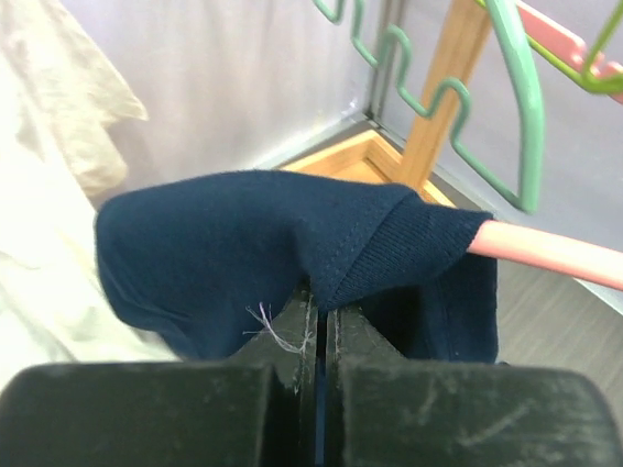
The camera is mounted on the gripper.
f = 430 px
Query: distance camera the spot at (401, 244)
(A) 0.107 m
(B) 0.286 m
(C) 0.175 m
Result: (A) 0.107 m
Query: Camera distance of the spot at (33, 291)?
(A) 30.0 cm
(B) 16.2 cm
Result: (A) 30.0 cm
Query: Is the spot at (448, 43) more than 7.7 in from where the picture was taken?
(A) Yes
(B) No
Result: (A) Yes
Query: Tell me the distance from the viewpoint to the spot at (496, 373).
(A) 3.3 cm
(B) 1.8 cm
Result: (A) 3.3 cm
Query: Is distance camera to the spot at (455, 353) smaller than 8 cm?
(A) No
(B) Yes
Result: (A) No
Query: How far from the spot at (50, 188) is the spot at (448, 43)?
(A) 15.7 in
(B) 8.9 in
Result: (A) 15.7 in
